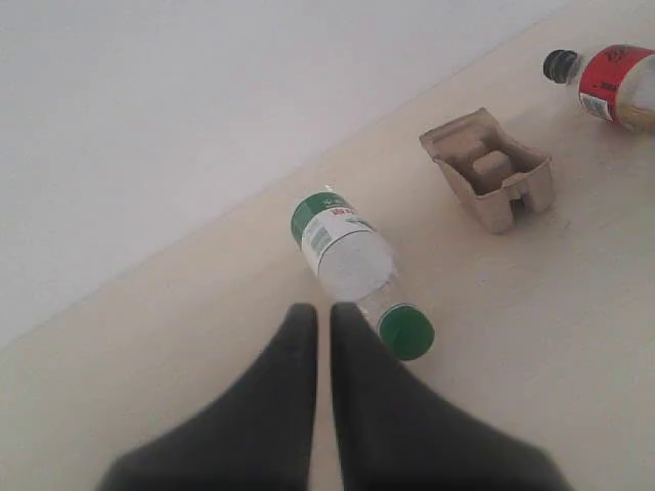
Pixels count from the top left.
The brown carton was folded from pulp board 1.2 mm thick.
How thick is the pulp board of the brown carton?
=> The brown carton's pulp board is 1.2 mm thick.
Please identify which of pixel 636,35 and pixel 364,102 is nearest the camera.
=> Pixel 636,35.
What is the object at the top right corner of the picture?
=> It is a plastic bottle with a dark cap and a red label, lying on its side.
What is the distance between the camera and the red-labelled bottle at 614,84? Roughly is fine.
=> Roughly 406 millimetres.
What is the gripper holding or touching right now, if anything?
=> nothing
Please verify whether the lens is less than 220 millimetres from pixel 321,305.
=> No.
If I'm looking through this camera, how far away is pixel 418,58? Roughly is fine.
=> Estimated at 684 millimetres.
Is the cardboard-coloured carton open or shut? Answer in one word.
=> Open
